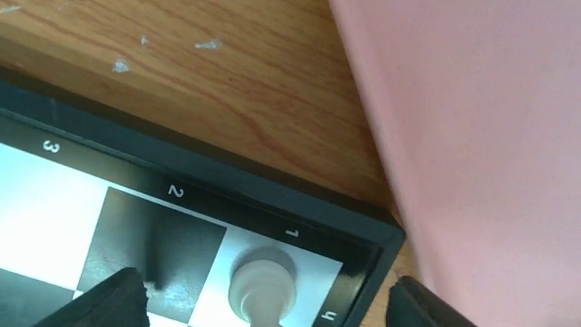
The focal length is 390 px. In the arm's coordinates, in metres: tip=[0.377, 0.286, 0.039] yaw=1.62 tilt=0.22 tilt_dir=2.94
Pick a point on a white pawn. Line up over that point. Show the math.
White pawn: at (262, 292)
Spot straight below the gripper: (270, 294)
Error right in the picture: about -0.002 m
Error up in the picture: about -0.001 m
Picture right, in the arm's axes = (cos(yaw), sin(yaw)) = (cos(1.62), sin(1.62)) = (-0.049, 0.999)
Picture up, in the arm's axes = (-sin(yaw), cos(yaw)) = (-0.999, -0.049)
Move = error right * picture right + error up * picture up = -0.002 * (-0.049, 0.999) + (-0.001) * (-0.999, -0.049) = (0.001, -0.002) m
Target = tip + move = (0.377, 0.286) + (0.001, -0.002) = (0.378, 0.284) m
Distance to move = sqrt(0.001^2 + (-0.002)^2) = 0.002 m
Lined up before moving (within 0.02 m)? 0.002 < 0.02, so yes
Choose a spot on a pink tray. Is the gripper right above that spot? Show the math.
Pink tray: at (457, 15)
Spot straight below the gripper: (270, 294)
Error right in the picture: about 0.050 m
Error up in the picture: about 0.068 m
Picture right, in the arm's axes = (cos(yaw), sin(yaw)) = (cos(1.62), sin(1.62)) = (-0.049, 0.999)
Picture up, in the arm's axes = (-sin(yaw), cos(yaw)) = (-0.999, -0.049)
Move = error right * picture right + error up * picture up = 0.050 * (-0.049, 0.999) + 0.068 * (-0.999, -0.049) = (-0.070, 0.047) m
Target = tip + move = (0.377, 0.286) + (-0.070, 0.047) = (0.307, 0.333) m
Distance to move = sqrt((-0.070)^2 + 0.047^2) = 0.084 m
Lined up (within 0.02 m)? 0.084 >= 0.02, so no
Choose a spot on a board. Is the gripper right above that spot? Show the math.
Board: at (65, 192)
Spot straight below the gripper: (270, 294)
Error right in the picture: about -0.051 m
Error up in the picture: about 0.025 m
Picture right, in the arm's axes = (cos(yaw), sin(yaw)) = (cos(1.62), sin(1.62)) = (-0.049, 0.999)
Picture up, in the arm's axes = (-sin(yaw), cos(yaw)) = (-0.999, -0.049)
Move = error right * picture right + error up * picture up = -0.051 * (-0.049, 0.999) + 0.025 * (-0.999, -0.049) = (-0.022, -0.052) m
Target = tip + move = (0.377, 0.286) + (-0.022, -0.052) = (0.355, 0.234) m
Distance to move = sqrt((-0.022)^2 + (-0.052)^2) = 0.056 m
Lined up (within 0.02 m)? 0.056 >= 0.02, so no
